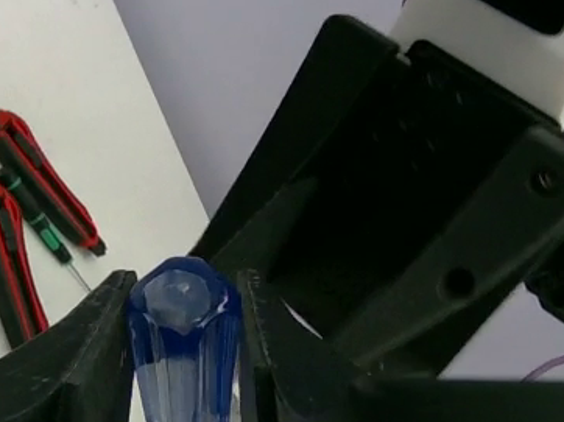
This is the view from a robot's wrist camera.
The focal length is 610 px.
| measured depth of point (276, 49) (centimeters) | 76.3 |
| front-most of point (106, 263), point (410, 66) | point (410, 66) |
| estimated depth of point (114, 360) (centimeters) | 10.4 |
